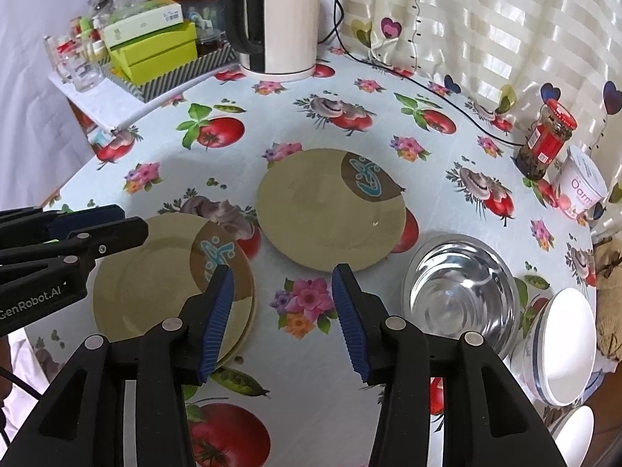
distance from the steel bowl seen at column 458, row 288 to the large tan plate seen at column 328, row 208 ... 0.158 m
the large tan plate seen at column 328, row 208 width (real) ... 0.147 m
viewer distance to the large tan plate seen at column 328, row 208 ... 0.269 m
